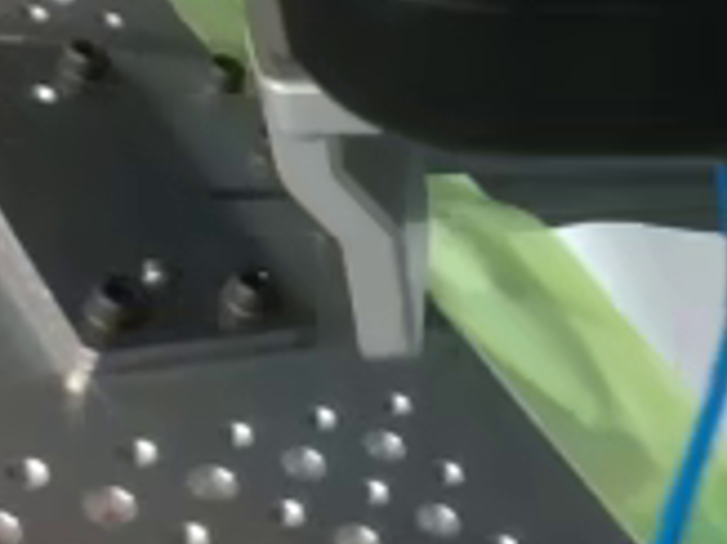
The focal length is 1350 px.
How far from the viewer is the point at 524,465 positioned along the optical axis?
0.288 meters

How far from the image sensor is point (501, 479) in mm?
282

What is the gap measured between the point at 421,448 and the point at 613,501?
4.6 centimetres

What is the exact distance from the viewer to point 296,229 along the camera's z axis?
0.323 metres

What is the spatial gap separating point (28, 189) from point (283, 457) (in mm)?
79

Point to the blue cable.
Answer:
[689,488]

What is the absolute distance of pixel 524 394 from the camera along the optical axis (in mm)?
307

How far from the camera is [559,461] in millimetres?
293

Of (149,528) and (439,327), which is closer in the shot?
(149,528)

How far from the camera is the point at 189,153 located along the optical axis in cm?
32.9

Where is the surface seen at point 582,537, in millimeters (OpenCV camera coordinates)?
(45, 55, 277)

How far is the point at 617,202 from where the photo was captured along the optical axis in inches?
16.04

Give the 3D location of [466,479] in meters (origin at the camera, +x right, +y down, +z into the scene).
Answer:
(0.021, 0.042, 0.277)

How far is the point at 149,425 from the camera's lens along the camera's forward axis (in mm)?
256

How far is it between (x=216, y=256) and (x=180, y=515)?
73 millimetres

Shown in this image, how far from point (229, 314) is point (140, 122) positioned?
65 millimetres

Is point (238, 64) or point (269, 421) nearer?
point (269, 421)
